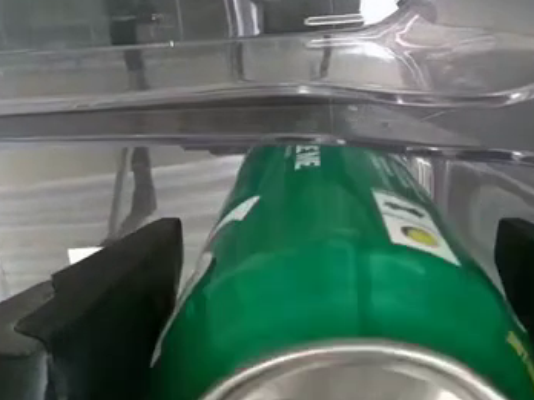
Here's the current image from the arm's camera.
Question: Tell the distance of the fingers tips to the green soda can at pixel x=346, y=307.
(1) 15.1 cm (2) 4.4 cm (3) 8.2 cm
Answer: 2

